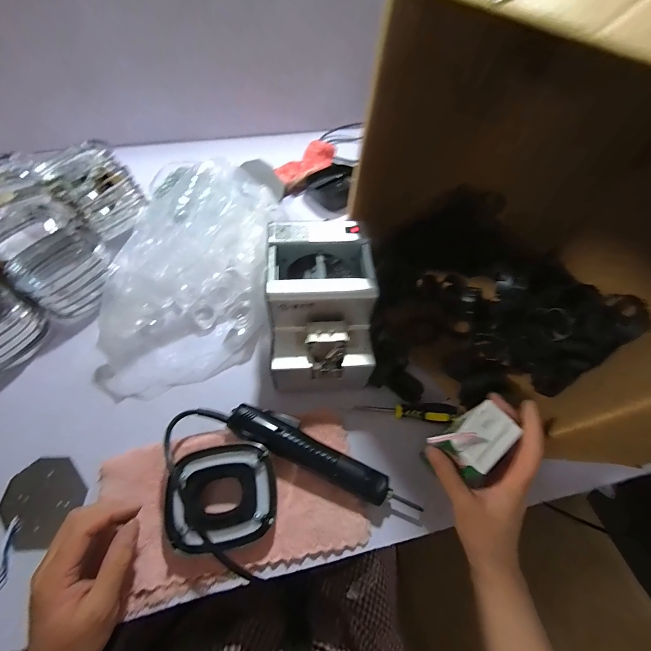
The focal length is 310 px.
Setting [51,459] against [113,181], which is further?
[113,181]

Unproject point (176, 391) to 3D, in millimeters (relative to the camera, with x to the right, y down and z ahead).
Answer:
(-203, 90, 421)

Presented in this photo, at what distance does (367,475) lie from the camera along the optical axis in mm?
349

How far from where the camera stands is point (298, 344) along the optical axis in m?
0.388

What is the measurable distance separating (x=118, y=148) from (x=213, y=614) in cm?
87.0

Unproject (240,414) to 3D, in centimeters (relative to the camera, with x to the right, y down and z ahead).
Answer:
(-10.2, 10.7, 37.5)

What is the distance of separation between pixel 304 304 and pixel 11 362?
1.342 ft

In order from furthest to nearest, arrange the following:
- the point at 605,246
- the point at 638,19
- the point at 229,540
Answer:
the point at 605,246
the point at 638,19
the point at 229,540

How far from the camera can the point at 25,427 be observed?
38.9 cm

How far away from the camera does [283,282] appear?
34.8cm

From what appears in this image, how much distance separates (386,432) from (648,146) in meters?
0.487

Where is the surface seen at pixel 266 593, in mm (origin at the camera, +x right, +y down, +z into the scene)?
(-73, 331, 387)

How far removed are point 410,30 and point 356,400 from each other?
0.604 metres

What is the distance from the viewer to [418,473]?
1.247 ft

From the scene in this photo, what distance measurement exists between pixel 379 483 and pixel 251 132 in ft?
2.852

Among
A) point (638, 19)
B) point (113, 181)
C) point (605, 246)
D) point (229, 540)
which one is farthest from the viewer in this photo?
point (113, 181)

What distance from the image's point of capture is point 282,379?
0.411m

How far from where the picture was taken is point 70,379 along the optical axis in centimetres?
41.8

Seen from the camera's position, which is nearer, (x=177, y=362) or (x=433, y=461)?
(x=433, y=461)

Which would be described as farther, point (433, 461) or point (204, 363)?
point (204, 363)

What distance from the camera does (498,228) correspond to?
21.46 inches

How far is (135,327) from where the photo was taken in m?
0.457

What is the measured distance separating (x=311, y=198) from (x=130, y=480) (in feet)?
1.842
